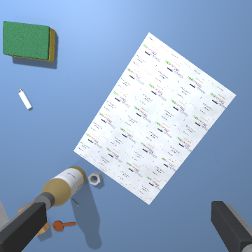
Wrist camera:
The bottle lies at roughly 35 cm from the camera.
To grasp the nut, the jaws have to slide left.
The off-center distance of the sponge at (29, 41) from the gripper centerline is 22 cm to the left.
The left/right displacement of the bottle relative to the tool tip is 15 cm to the left.
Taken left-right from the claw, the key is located 20 cm to the left.
